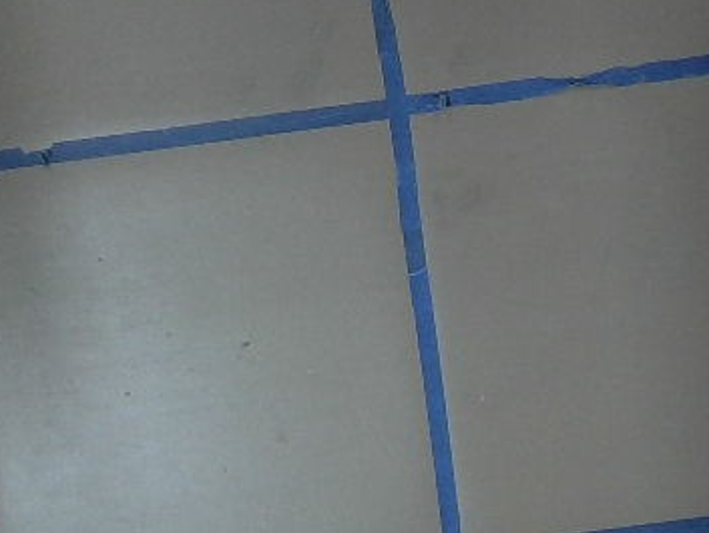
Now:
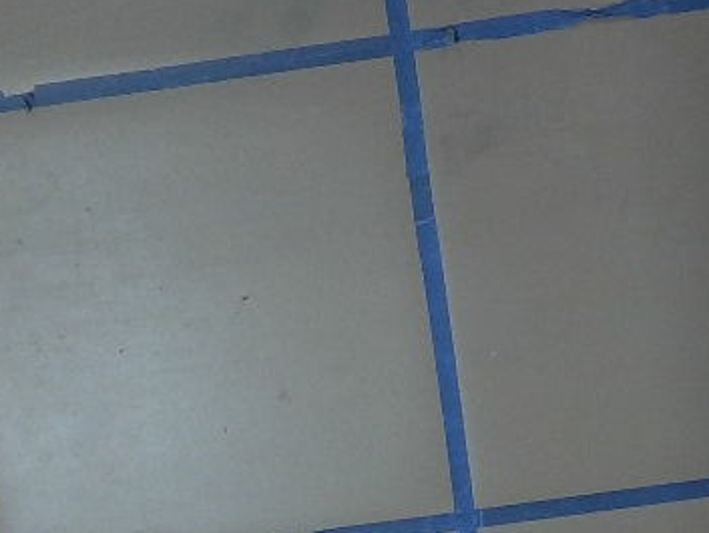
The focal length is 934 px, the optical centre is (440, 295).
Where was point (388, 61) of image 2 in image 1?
[385, 123]
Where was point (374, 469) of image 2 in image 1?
[367, 509]
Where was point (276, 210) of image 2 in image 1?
[277, 261]
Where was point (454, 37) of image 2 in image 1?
[446, 102]
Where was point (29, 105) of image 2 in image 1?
[46, 161]
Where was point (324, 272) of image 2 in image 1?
[322, 320]
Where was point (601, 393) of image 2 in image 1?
[584, 436]
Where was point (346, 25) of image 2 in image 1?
[345, 90]
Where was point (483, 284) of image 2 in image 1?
[472, 332]
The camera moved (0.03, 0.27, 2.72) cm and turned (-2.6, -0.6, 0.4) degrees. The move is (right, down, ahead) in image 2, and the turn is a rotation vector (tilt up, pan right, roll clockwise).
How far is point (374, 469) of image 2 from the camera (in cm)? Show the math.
In image 1: (367, 509)
Lens distortion: small
Corrected for the turn = (367, 509) rotated by (2.6, 0.6, -0.4) degrees = (379, 465)
Shift in x = 379 − 374 = 5 px, too small to triangulate
Depth ≈ 48.0 cm
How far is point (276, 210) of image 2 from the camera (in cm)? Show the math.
In image 1: (277, 261)
Lens distortion: small
Corrected for the turn = (277, 261) rotated by (2.6, 0.6, -0.4) degrees = (286, 220)
Shift in x = 286 − 276 = 10 px
Pixels from centre = 286 − 440 = -154 px
Depth = (focal length × move right − pixels from centre × move ahead) ÷ shift = (934 × 0.03 − (-154) × 2.72) ÷ 10 = (28.02 − (-418.88)) ÷ 10 = 446.9 ÷ 10 = 44.7 cm
